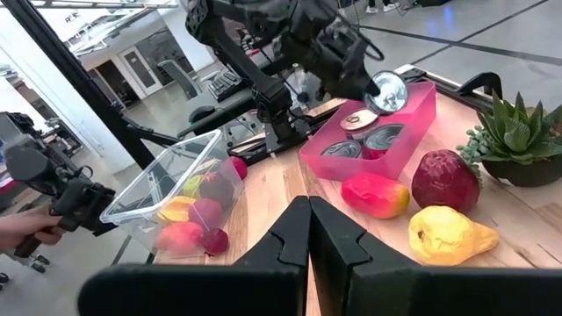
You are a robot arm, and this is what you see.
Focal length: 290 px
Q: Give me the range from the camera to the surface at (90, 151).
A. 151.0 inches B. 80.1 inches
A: A
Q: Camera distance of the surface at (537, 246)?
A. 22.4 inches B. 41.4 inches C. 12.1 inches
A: C
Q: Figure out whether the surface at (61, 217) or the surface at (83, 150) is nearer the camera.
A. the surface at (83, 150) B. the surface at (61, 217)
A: B
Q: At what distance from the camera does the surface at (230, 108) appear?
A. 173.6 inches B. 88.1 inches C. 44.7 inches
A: C
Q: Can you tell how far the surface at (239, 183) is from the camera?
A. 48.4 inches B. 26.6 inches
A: B
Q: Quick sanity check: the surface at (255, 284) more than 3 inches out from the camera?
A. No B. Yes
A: A
